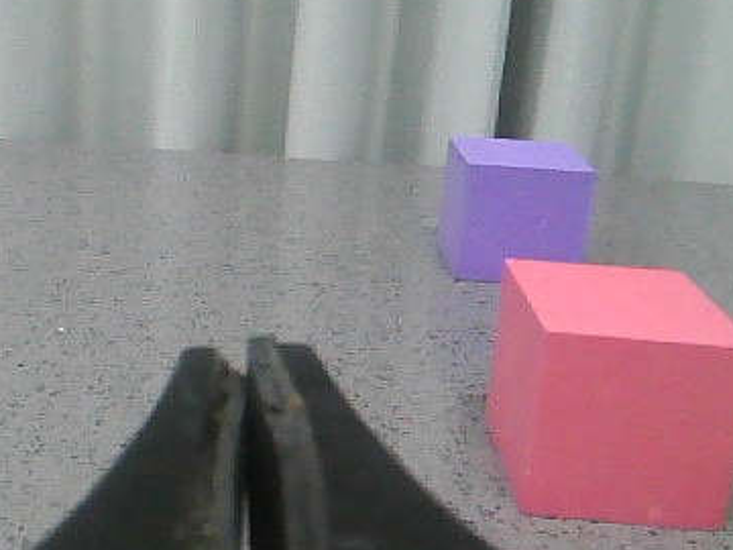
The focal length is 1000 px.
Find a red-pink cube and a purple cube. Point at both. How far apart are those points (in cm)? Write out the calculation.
Red-pink cube: pixel (622, 371), depth ≈ 28.7 cm
Purple cube: pixel (518, 198), depth ≈ 47.7 cm
Difference in the image plane ≈ 5.2 cm
Depth difference = 47.7 - 28.7 = 19.0 cm
Total distance = sqrt(difference in the image plane^2 + depth difference^2) = sqrt(5.2^2 + 19.0^2) = 19.7 cm
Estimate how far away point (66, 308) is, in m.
0.431
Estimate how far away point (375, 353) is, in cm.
40.5
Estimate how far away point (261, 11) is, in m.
0.721
